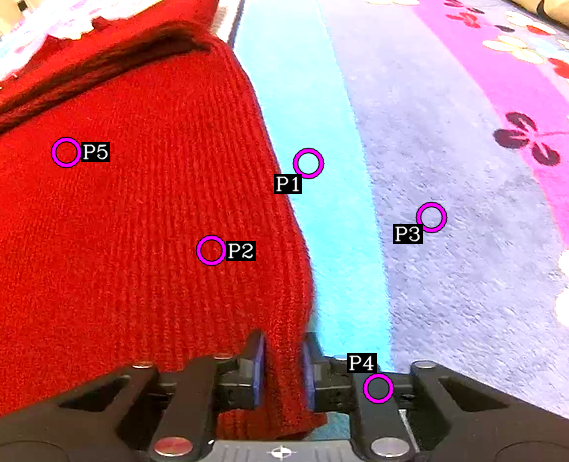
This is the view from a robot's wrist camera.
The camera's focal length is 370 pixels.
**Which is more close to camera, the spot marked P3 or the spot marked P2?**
The spot marked P2.

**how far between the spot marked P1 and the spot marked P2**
~4.0 in.

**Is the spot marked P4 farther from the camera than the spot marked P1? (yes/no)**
No.

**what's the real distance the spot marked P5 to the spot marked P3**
~11.6 in.

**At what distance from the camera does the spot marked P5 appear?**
~11.0 in.

